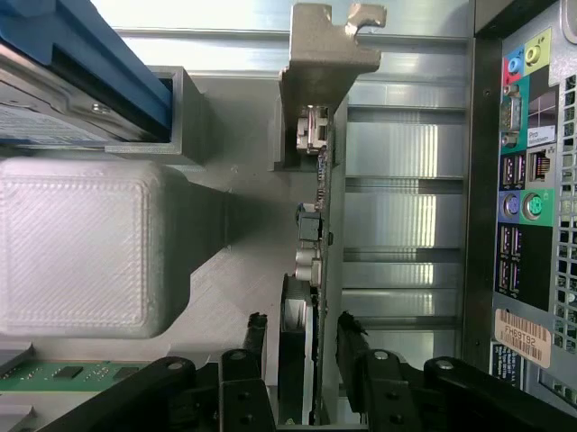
- Checking: how far is the spot at (204, 342) from my camera right now? Report lengths in centimetres.
= 19.6
- Checking: how far is the spot at (146, 343) from my camera right now? Report lengths in centimetres.
= 19.4
- Checking: how far is the spot at (478, 156) from my camera right now? Report lengths in centimetres.
= 18.4
- Checking: how far is the spot at (186, 402) from my camera right now? Report lengths in centimetres.
= 8.8
- Checking: how far is the spot at (568, 139) from my camera right now? Report lengths in centimetres.
= 14.2
- Checking: how far is the spot at (281, 159) from my camera right now? Report lengths in centimetres.
= 15.4
- Give the depth of the spot at (48, 113) relative to the camera. Report lengths in centimetres.
= 11.0
